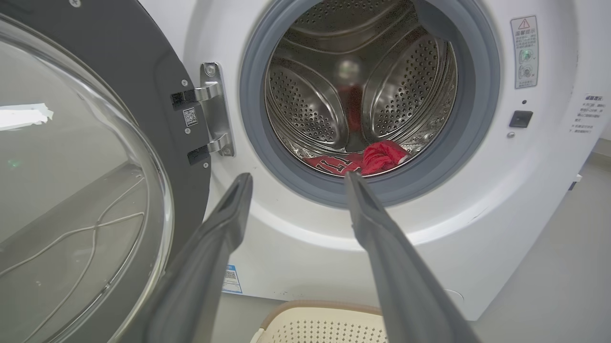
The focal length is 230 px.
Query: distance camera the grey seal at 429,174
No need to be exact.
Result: I'd estimate 35 centimetres.
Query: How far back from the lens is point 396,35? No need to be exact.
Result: Depth: 60 centimetres.
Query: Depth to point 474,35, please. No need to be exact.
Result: Approximately 26 centimetres.
